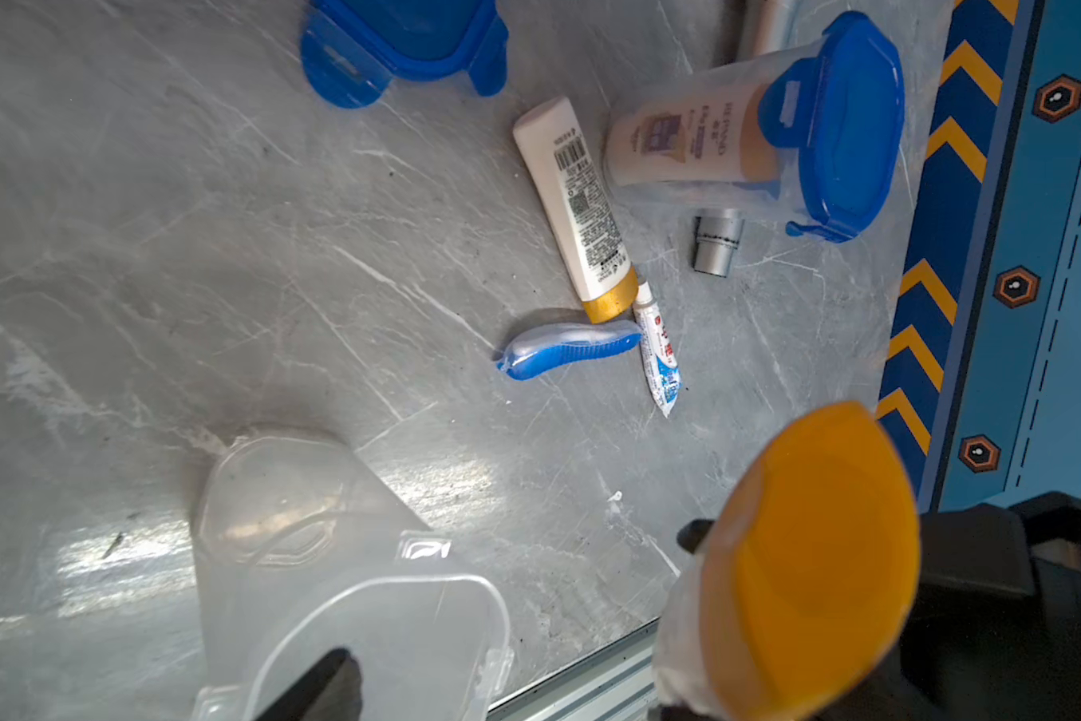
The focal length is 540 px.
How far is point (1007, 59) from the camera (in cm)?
63.6
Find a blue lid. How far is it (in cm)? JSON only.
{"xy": [839, 96], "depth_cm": 22.7}
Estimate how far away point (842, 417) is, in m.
0.078
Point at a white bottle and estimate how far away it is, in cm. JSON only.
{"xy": [547, 132], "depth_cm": 27.6}
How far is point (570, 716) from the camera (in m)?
0.426
